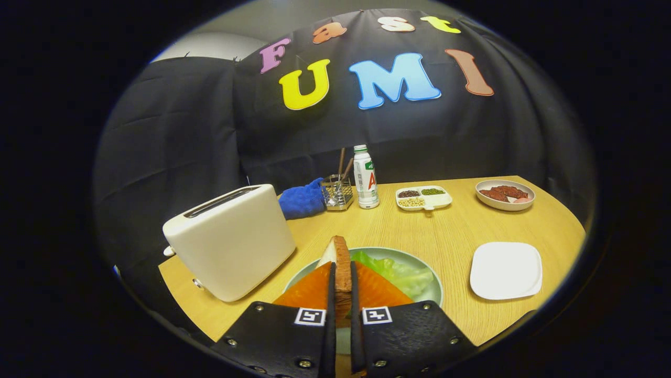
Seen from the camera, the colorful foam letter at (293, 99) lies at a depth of 28.3 inches.
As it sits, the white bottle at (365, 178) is 8.2 inches tall.
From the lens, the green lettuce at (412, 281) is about 7.1 inches away.
